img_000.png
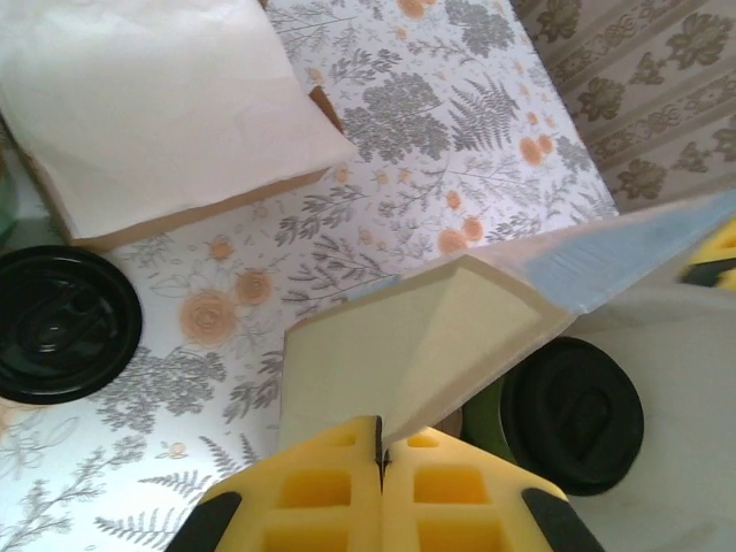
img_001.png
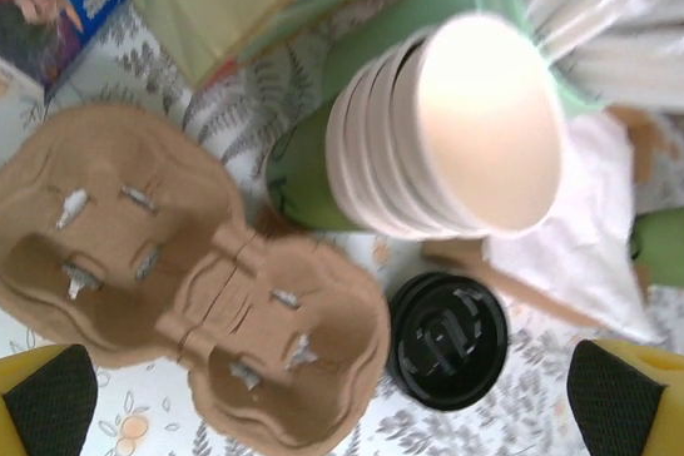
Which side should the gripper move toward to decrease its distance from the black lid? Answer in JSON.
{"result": "right"}
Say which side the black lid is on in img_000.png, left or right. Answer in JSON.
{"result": "left"}
